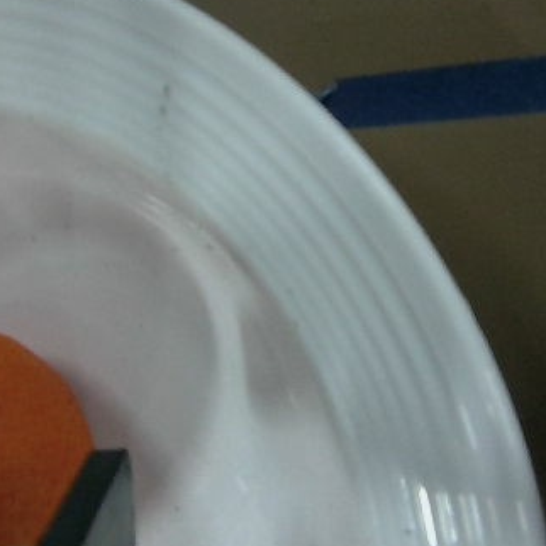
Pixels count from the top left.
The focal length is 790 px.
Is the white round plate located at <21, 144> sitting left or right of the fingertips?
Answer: left
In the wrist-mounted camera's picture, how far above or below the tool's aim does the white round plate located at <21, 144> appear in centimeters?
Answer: up 6.4 centimetres
